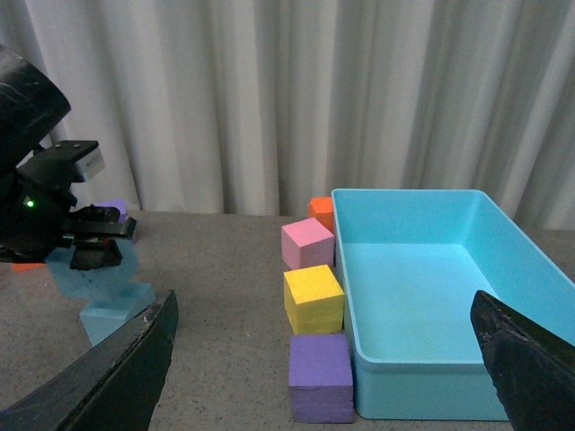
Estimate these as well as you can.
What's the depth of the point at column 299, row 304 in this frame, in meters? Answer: Roughly 0.401 meters.
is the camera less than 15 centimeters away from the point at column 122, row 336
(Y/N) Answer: Y.
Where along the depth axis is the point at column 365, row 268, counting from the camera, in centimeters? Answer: Roughly 54.7 centimeters.
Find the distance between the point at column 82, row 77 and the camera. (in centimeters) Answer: Roughly 56.4 centimeters.
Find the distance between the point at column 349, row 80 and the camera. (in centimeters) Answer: Roughly 61.1 centimeters.
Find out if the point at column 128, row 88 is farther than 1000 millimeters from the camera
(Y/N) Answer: N.
